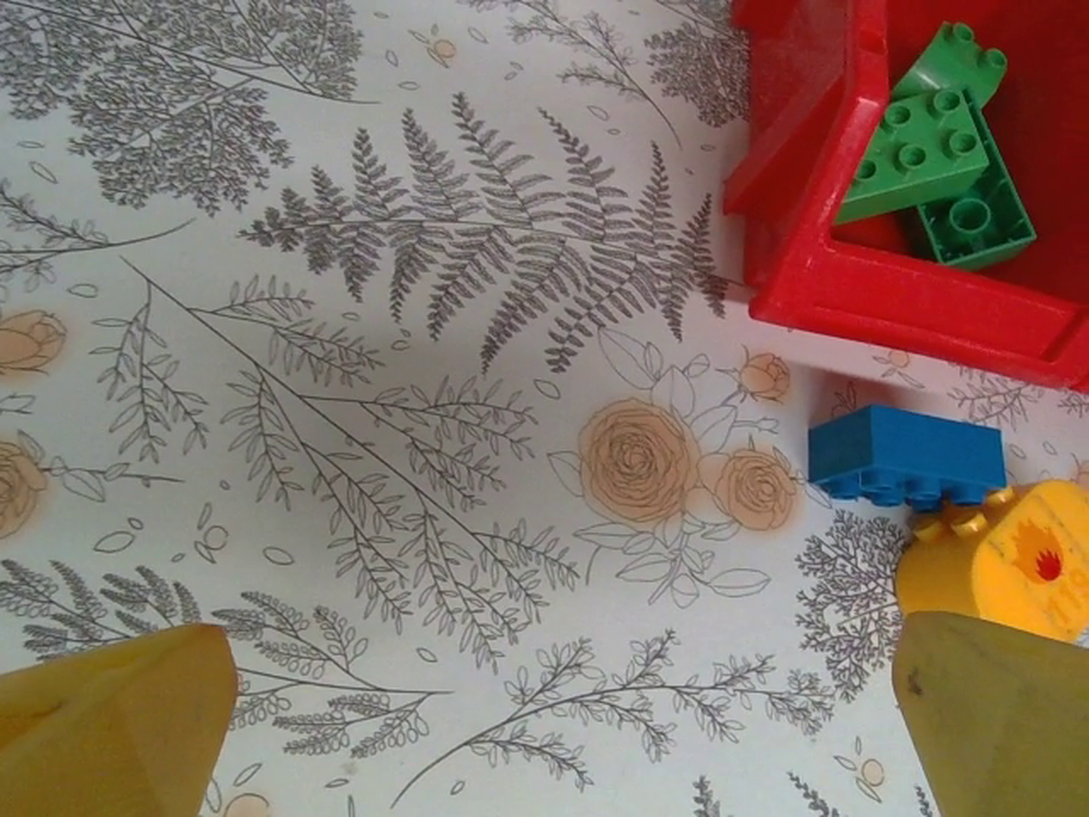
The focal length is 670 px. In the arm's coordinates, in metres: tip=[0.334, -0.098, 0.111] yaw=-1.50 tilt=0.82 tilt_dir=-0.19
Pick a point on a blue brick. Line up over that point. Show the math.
Blue brick: at (882, 455)
Spot straight below the gripper: (467, 646)
Offset right in the image ≈ 0.115 m
Offset up in the image ≈ 0.052 m
Image right, in the arm's axes = (cos(yaw), sin(yaw)) = (cos(-1.50), sin(-1.50)) = (0.071, -0.997)
Image up, in the arm's axes = (-sin(yaw), cos(yaw)) = (0.997, 0.071)
Move = offset right × image right + offset up × image up = 0.115 × (0.071, -0.997) + 0.052 × (0.997, 0.071) = (0.060, -0.111) m
New position = tip + move = (0.334, -0.098) + (0.060, -0.111) = (0.394, -0.209) m
Distance to move = √(0.060² + (-0.111)²) = 0.126 m
Lined up before the move (within 0.02 m)? 0.126 ≥ 0.02, so no
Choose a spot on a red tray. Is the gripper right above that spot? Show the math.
Red tray: at (826, 55)
Spot straight below the gripper: (467, 646)
Offset right in the image ≈ 0.091 m
Offset up in the image ≈ 0.165 m
Image right, in the arm's axes = (cos(yaw), sin(yaw)) = (cos(-1.50), sin(-1.50)) = (0.071, -0.997)
Image up, in the arm's axes = (-sin(yaw), cos(yaw)) = (0.997, 0.071)
Move = offset right × image right + offset up × image up = 0.091 × (0.071, -0.997) + 0.165 × (0.997, 0.071) = (0.171, -0.079) m
New position = tip + move = (0.334, -0.098) + (0.171, -0.079) = (0.505, -0.177) m
Distance to move = √(0.171² + (-0.079)²) = 0.188 m
Lined up (within 0.02 m)? 0.188 ≥ 0.02, so no
